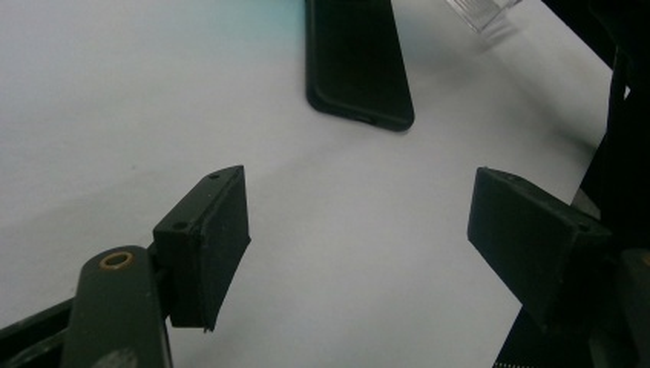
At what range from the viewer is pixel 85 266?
0.063 metres

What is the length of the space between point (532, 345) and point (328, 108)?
19.3cm

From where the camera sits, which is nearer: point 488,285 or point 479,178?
point 479,178

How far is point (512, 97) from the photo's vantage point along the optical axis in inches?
12.48

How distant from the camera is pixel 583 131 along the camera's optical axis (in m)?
0.348

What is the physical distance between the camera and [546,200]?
0.078 m

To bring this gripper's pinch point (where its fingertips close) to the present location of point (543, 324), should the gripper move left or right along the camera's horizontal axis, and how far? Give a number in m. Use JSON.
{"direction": "right", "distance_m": 0.039}

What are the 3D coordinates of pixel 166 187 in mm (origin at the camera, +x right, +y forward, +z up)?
(-71, 149, -2)

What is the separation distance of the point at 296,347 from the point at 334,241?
0.174 ft

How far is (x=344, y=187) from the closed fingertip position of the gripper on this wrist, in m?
0.077

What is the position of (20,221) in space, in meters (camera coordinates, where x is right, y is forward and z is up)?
(-0.112, 0.122, -0.014)

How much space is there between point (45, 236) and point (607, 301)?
0.170 meters

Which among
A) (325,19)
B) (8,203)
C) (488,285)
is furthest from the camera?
(325,19)

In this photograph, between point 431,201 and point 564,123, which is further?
point 564,123

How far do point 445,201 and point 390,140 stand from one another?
0.177 ft

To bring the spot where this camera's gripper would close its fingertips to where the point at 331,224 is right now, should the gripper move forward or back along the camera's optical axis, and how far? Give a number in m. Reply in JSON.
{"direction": "forward", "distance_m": 0.064}

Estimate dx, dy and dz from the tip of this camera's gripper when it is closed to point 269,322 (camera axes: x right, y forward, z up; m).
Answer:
(-0.034, 0.030, -0.057)

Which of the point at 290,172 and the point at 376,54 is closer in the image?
the point at 290,172

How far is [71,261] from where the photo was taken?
12.3 cm

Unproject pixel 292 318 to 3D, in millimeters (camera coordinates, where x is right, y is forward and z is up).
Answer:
(-15, 146, -59)

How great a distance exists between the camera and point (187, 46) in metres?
0.188

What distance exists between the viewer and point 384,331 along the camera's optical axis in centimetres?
16.1

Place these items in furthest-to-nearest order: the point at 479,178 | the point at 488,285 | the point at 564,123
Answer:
the point at 564,123 > the point at 488,285 > the point at 479,178

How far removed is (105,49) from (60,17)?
0.026 metres

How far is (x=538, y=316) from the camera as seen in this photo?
0.248ft

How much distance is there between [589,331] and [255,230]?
0.125m

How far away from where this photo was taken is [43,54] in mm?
153
